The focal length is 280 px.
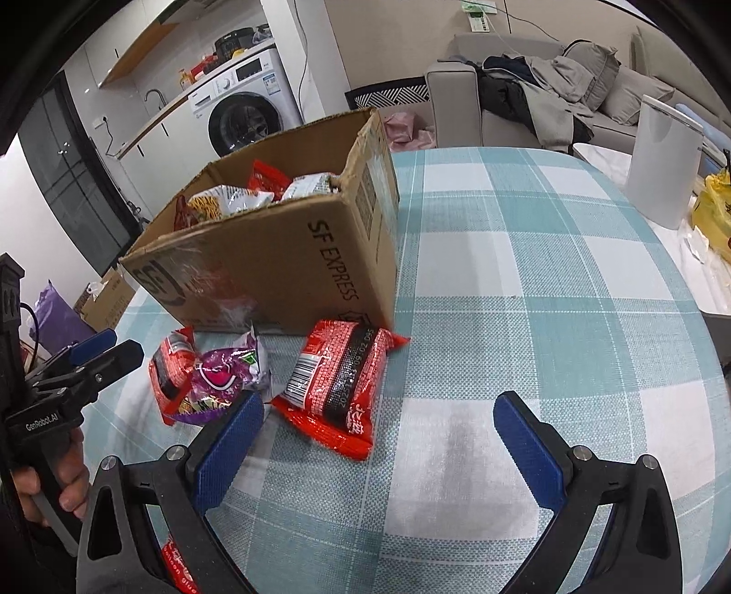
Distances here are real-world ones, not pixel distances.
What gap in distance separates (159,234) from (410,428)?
261 mm

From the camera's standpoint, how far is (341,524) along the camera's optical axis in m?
0.12

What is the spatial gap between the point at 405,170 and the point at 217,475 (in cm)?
38.0

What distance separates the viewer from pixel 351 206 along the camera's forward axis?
110mm

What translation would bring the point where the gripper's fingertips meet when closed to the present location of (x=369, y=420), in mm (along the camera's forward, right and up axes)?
(15, -6, -20)

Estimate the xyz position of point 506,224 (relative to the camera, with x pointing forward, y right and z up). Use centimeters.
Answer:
(23.4, 12.0, 8.5)

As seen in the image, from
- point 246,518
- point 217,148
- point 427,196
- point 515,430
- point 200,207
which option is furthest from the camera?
point 217,148

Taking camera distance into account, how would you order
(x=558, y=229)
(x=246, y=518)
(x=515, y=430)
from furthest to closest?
(x=558, y=229)
(x=246, y=518)
(x=515, y=430)

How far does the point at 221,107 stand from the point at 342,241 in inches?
71.76

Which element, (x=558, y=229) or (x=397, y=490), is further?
(x=558, y=229)

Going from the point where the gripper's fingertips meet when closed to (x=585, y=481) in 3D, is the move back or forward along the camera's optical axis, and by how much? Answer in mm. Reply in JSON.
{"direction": "back", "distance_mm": 80}

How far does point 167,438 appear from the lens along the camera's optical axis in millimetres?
169

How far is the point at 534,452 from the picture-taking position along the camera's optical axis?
0.07 meters

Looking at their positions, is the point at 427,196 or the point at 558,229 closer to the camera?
the point at 558,229

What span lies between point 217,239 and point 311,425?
0.11 m

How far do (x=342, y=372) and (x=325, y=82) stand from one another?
181.1cm

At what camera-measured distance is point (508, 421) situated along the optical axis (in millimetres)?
95

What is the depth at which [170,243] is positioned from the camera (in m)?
0.13

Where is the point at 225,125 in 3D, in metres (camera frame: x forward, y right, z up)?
(1.253, -0.955, 1.184)

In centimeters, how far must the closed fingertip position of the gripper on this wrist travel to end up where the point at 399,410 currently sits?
3.4

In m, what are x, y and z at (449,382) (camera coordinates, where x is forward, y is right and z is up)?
(0.160, 0.042, -0.040)

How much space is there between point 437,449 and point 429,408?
0.03 m

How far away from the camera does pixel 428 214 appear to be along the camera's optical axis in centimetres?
26.5

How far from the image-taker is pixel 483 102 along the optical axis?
82.8 centimetres

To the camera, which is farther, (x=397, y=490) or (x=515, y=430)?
(x=397, y=490)

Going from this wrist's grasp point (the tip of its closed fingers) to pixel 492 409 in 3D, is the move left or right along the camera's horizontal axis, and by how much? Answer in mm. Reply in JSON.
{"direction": "right", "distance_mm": 63}

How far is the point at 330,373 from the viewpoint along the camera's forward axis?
14.7 cm
